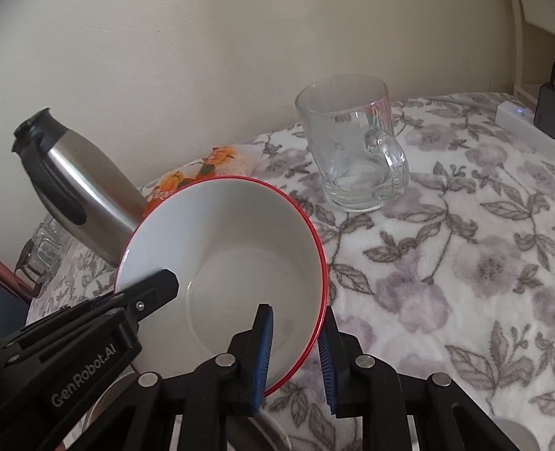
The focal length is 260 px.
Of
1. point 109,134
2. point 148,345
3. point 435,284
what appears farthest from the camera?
point 109,134

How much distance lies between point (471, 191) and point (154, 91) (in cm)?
49.5

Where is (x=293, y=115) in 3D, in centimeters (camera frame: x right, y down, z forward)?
(2.7, -19.6, 42.5)

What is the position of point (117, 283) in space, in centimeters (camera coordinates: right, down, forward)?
(-9.6, 3.2, 12.8)

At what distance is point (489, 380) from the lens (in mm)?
107

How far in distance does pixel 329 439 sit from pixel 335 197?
218 mm

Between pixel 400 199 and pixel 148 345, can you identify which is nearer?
pixel 148 345

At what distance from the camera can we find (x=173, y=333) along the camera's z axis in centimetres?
14.5

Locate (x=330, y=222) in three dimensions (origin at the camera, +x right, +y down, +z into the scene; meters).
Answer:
(0.052, -0.003, 0.246)

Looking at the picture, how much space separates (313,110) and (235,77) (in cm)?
25.5

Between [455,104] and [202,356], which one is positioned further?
[455,104]

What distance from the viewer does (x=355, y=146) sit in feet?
0.616

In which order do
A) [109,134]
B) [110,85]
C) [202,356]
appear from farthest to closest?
[109,134] > [110,85] > [202,356]

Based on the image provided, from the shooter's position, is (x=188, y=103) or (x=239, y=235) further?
(x=188, y=103)

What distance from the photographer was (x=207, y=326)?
16.1 centimetres

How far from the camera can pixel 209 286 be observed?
0.557 ft

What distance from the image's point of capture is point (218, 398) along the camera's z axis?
0.188 ft

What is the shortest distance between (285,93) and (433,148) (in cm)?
25.7

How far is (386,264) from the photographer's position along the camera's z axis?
0.198 m

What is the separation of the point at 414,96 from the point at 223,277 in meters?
0.443

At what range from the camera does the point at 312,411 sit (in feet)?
0.485

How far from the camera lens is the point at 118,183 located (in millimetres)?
320

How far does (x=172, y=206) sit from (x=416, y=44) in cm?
44.6
